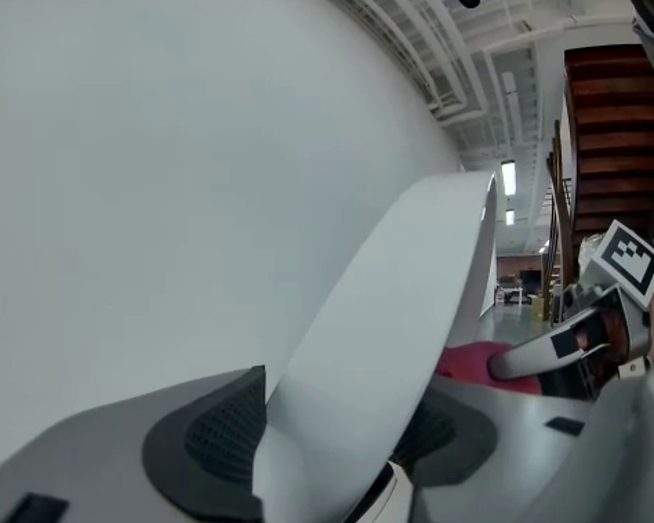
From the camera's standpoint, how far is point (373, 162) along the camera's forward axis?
83.9 centimetres

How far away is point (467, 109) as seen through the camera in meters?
1.55

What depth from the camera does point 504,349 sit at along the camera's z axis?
0.14 m

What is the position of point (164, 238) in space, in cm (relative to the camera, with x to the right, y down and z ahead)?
(-31.6, -4.9, 34.4)

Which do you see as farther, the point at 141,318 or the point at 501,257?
the point at 501,257

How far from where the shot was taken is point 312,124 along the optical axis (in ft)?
2.03

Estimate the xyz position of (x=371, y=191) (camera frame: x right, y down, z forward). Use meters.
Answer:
(0.182, -0.287, 0.815)

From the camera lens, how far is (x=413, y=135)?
121.5cm

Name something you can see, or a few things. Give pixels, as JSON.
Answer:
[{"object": "lid", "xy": [389, 319]}]

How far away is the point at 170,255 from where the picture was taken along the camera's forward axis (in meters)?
0.35

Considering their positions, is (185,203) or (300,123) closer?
(185,203)

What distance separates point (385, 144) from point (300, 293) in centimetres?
84.5

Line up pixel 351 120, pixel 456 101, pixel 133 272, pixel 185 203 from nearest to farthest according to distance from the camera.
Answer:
1. pixel 133 272
2. pixel 185 203
3. pixel 351 120
4. pixel 456 101

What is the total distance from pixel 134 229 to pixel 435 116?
2423 millimetres

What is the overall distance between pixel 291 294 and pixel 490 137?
306.2 centimetres

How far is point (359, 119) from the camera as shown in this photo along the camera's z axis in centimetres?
80.3

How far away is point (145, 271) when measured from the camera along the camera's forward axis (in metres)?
0.32

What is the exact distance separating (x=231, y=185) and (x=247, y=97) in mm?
276
